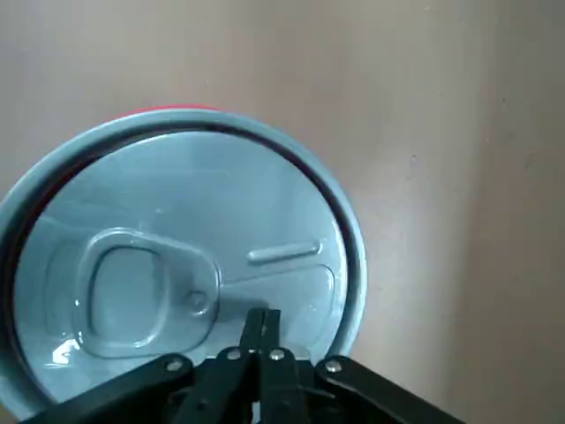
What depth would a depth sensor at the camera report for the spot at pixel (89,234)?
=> It's 15.2 cm away.
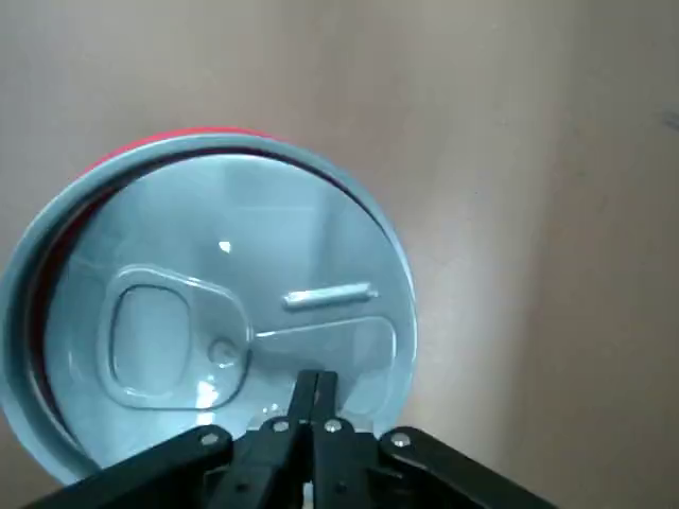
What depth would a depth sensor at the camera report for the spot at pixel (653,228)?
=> It's 53.5 cm away.
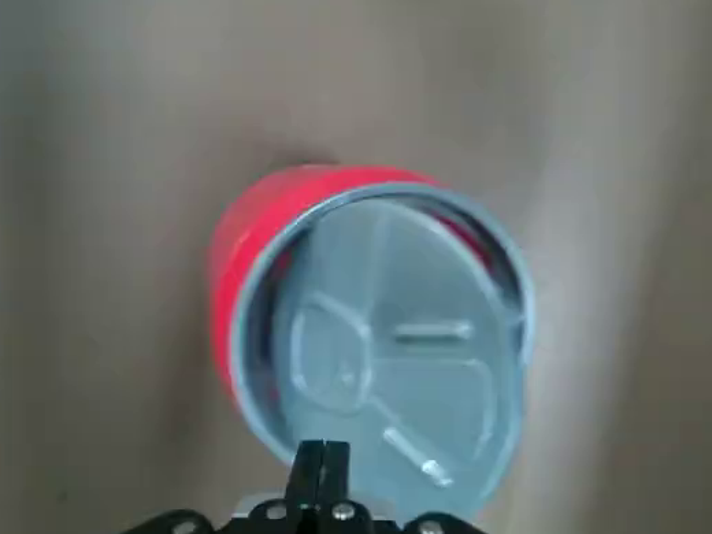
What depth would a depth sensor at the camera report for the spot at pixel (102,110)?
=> It's 40.4 cm away.
